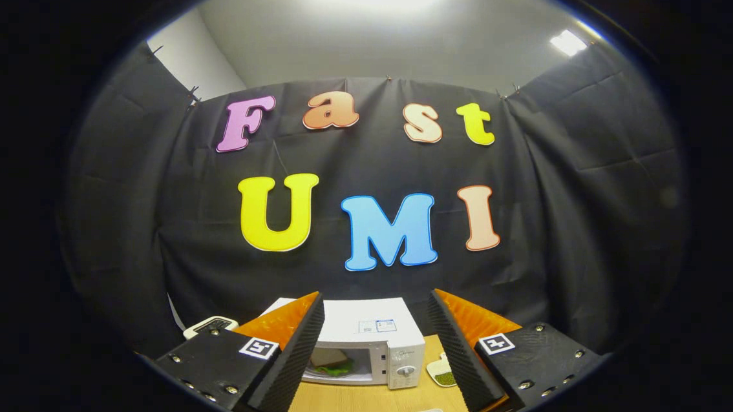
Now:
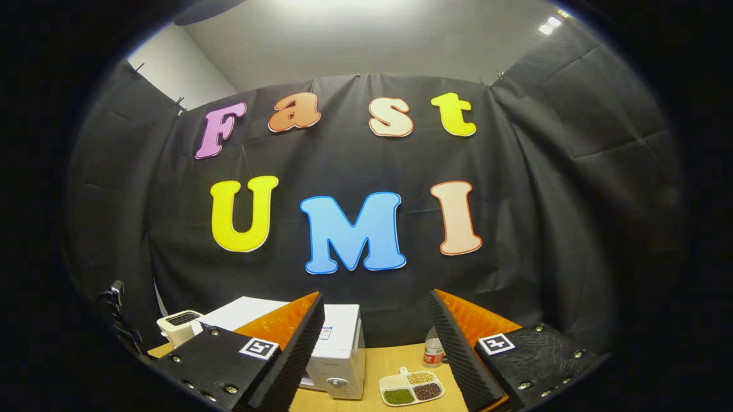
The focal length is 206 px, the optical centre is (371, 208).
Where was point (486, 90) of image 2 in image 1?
[502, 101]
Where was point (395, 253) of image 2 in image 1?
[428, 249]
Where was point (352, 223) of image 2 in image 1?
[391, 222]
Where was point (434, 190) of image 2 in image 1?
[460, 193]
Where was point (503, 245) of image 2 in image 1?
[516, 242]
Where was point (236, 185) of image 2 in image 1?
[269, 181]
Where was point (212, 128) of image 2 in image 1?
[236, 121]
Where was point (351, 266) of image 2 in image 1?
[389, 262]
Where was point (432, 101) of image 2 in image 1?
[457, 110]
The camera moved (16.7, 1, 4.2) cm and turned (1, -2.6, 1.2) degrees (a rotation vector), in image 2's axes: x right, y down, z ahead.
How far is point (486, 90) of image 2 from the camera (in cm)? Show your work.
Same point in image 1: (502, 101)
Lens distortion: too large to triangulate
Depth by eye ≈ 79.1 cm
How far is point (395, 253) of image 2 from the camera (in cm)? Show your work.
Same point in image 1: (428, 249)
Lens distortion: too large to triangulate
Depth by eye ≈ 68.1 cm
